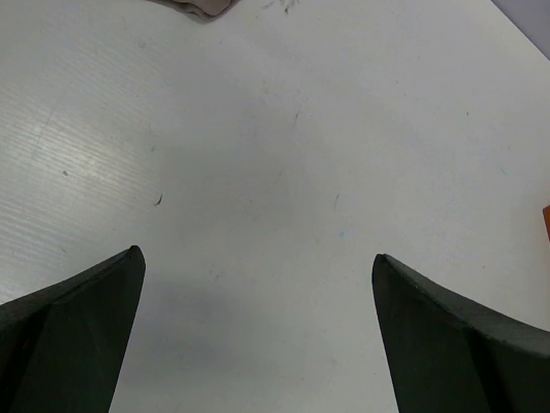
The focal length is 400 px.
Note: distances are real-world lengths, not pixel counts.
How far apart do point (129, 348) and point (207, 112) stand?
198 mm

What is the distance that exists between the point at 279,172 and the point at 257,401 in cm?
20.4

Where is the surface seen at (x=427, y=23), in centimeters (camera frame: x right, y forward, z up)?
(16.7, 44.0, 20.0)

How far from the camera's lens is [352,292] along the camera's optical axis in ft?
1.30

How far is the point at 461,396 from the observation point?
7.8 centimetres

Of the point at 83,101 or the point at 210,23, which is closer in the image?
the point at 83,101

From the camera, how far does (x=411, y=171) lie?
1.404ft

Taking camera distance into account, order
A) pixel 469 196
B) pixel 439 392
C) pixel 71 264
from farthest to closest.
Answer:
1. pixel 469 196
2. pixel 71 264
3. pixel 439 392

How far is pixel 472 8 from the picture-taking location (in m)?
0.47

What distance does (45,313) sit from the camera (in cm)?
8.6

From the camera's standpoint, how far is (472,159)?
46.8 cm

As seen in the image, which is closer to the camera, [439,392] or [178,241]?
[439,392]

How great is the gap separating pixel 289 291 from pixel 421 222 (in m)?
0.17

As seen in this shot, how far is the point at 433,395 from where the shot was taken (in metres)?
0.09

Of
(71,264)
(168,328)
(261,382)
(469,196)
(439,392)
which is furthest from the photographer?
(469,196)

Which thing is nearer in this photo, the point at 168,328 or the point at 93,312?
the point at 93,312

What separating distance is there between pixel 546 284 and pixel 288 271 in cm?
38.4

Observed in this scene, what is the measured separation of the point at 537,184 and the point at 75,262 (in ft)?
1.77

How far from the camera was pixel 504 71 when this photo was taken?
19.37 inches

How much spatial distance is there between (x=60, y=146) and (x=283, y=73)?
19.6 centimetres

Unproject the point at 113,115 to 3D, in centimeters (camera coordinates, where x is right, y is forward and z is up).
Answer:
(-12.2, 30.4, 6.9)

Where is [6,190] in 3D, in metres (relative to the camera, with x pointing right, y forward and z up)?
(-0.185, 0.274, 0.011)

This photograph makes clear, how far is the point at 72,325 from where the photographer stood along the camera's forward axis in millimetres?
97
